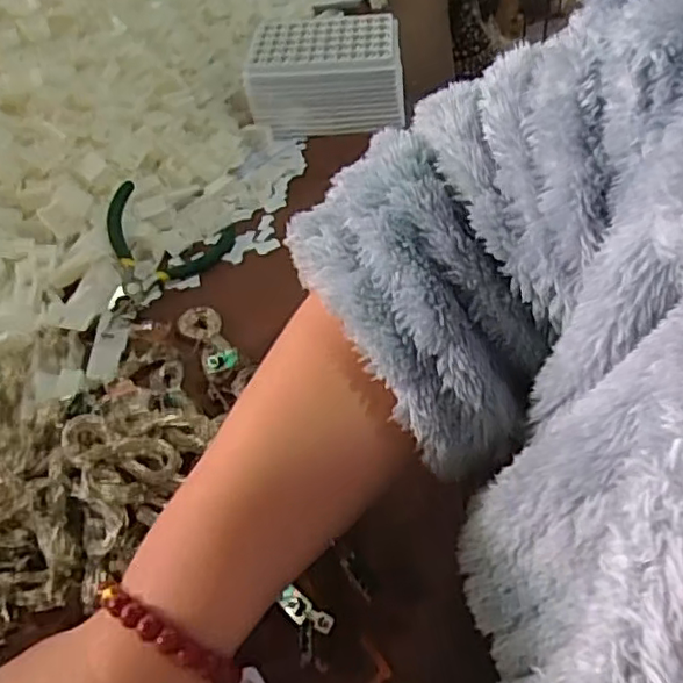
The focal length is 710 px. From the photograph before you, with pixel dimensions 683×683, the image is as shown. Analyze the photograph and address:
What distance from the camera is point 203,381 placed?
1.459 feet

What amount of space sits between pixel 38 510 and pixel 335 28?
18.46 inches

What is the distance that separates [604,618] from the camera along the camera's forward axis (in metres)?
0.176

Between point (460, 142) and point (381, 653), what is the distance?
0.222 meters

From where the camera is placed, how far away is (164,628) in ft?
0.816

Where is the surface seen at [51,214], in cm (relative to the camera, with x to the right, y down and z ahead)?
(-20.3, -9.1, 50.9)

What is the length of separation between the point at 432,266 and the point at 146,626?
0.157m

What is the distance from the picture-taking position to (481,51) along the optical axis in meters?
1.138

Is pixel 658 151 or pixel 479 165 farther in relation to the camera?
pixel 479 165

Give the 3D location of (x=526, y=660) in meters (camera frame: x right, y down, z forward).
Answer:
(0.068, 0.115, 0.267)

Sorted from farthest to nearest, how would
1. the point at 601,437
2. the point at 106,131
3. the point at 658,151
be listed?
the point at 106,131, the point at 601,437, the point at 658,151

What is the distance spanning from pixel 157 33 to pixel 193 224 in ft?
0.748

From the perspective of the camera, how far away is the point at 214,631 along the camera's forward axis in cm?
25.6

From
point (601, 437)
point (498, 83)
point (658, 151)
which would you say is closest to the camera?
point (658, 151)

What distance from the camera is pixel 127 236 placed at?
20.25 inches

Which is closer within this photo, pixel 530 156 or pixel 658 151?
pixel 658 151

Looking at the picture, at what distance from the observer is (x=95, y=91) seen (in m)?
0.567

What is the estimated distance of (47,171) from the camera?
20.90 inches

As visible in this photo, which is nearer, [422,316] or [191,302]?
[422,316]

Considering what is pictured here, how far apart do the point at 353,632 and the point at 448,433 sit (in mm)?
112

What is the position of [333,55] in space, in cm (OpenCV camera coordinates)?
(-0.6, -24.4, 59.0)

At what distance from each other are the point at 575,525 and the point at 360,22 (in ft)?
1.741

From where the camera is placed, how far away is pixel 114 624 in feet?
0.840
